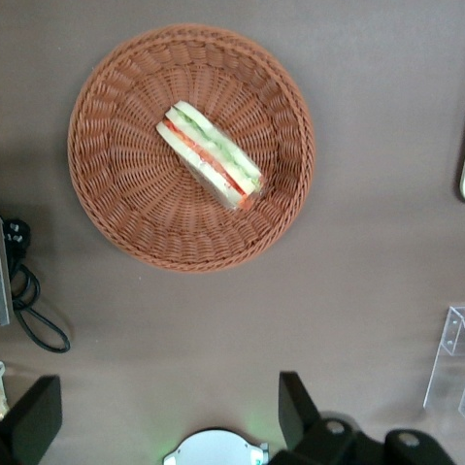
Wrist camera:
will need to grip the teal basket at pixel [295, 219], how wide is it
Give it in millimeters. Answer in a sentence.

I can't see the teal basket here.

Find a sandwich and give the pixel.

[211, 154]

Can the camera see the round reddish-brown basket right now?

yep

